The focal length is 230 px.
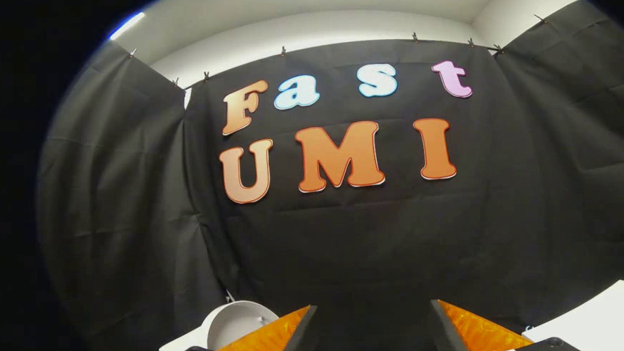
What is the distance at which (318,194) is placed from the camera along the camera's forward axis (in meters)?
1.04

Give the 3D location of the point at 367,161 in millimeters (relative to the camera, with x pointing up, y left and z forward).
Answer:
(72, -244, 1016)

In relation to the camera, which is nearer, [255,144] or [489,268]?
[489,268]

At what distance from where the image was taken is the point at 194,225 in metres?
1.16

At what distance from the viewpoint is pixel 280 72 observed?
4.474 feet

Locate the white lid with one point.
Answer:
(234, 322)

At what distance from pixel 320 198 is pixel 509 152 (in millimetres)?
942

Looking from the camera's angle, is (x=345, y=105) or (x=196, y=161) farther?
(x=196, y=161)

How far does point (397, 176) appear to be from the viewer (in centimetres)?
96.4

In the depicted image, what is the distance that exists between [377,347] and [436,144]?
1184 millimetres

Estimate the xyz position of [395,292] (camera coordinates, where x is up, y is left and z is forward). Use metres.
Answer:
(-0.581, -0.345, 0.844)

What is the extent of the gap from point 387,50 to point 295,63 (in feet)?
1.88

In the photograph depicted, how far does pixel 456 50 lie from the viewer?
1099mm

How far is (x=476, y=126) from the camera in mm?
912

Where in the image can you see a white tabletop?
(612, 326)

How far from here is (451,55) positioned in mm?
1089

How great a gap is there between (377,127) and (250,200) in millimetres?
736

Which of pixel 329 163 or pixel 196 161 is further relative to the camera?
pixel 196 161

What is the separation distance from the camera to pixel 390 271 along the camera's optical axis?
0.87m
